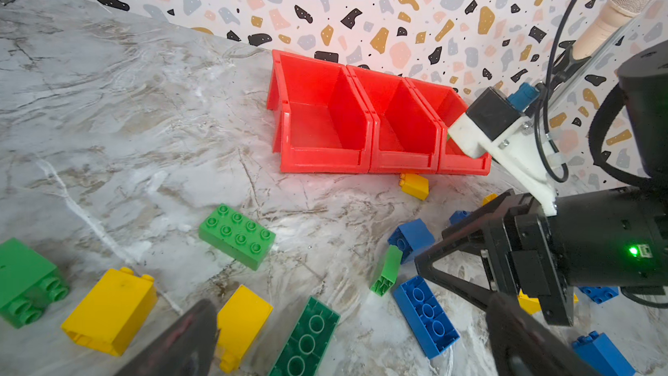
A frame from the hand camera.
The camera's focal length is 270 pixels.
Query: Compared with the right side of the image, does the left side show less or more of the green brick at <229, 230>?
Result: more
Query: Suppose someone mistakenly exchanged the positions of the blue lego at <435, 332> and the green brick at <229, 230>. Would the blue lego at <435, 332> end up on the right or left of the green brick at <229, 230> from this camera's view?
Result: left
Query: If the yellow brick at <109, 315> were pulled directly toward the green lego at <294, 370>, would it move to the left or right in the image?
Result: right
Query: Sweeping the gripper from the image's left edge toward its right edge, which object does it meet first, the blue lego at <435, 332> or the yellow brick at <109, 315>?
Result: the yellow brick
